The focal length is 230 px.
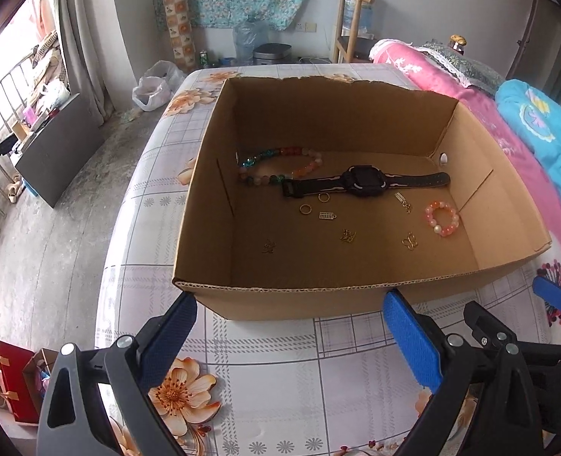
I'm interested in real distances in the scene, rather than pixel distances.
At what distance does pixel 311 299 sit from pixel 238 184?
193 mm

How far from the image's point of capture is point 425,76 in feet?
1.424

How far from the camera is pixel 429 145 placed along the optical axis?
28.4 centimetres

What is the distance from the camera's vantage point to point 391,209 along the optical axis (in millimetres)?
253

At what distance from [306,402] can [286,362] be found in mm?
43

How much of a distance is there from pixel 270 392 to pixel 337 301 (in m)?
0.115

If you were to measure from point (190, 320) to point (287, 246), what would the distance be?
0.473ft

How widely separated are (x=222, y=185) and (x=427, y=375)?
194 mm

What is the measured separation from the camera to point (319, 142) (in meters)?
0.290

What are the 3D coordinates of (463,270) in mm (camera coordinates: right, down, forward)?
(215, 50, 210)

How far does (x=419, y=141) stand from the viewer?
0.279m

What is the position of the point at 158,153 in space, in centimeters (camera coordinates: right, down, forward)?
(-19.1, -11.5, 31.4)

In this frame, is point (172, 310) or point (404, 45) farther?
point (404, 45)

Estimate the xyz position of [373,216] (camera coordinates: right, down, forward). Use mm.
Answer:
(104, -13, 249)

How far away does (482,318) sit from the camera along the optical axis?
10.0 cm

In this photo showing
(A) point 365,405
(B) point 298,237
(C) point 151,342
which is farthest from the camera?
(B) point 298,237

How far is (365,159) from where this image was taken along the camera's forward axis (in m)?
0.295

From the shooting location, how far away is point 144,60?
1.134m

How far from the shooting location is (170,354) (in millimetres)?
78

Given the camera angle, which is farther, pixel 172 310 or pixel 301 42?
pixel 301 42

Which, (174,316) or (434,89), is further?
(434,89)

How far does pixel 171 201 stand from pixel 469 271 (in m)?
0.375

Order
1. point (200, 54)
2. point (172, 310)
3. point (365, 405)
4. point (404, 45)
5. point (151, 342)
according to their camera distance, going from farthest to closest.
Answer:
point (200, 54)
point (404, 45)
point (365, 405)
point (172, 310)
point (151, 342)
